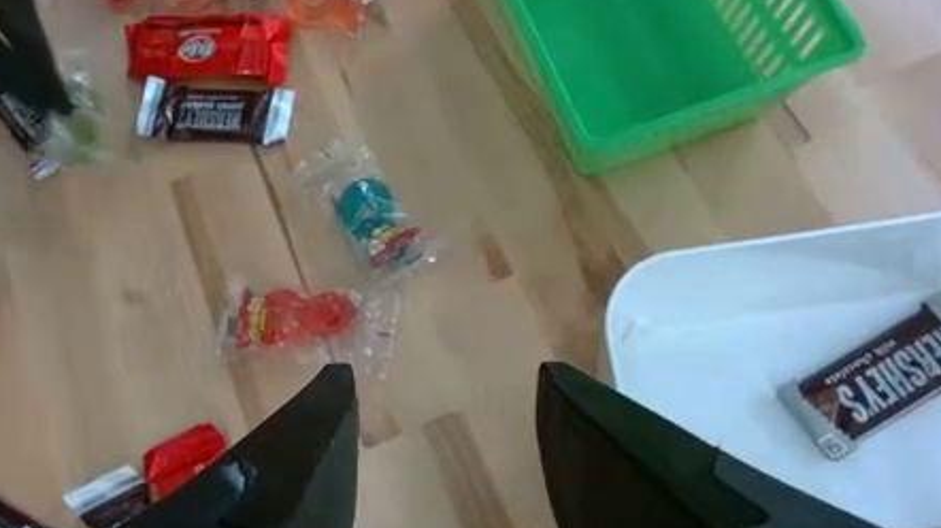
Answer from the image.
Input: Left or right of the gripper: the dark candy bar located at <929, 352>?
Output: right
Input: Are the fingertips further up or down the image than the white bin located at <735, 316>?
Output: down
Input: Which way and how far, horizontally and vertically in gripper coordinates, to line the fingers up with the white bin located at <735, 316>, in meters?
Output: right 0.124 meters, down 0.054 meters
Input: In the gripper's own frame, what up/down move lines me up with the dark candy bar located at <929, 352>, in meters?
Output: down 0.060 meters
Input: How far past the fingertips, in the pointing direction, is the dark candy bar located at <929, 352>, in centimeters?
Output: approx. 13.9 centimeters
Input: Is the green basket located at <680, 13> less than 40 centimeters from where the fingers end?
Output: yes
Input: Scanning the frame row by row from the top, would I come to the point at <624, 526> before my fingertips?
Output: no
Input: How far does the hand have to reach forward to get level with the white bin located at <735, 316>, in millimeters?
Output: approx. 160 millimeters
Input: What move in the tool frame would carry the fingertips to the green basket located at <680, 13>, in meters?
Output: right 0.121 meters, up 0.061 meters, forward 0.253 meters
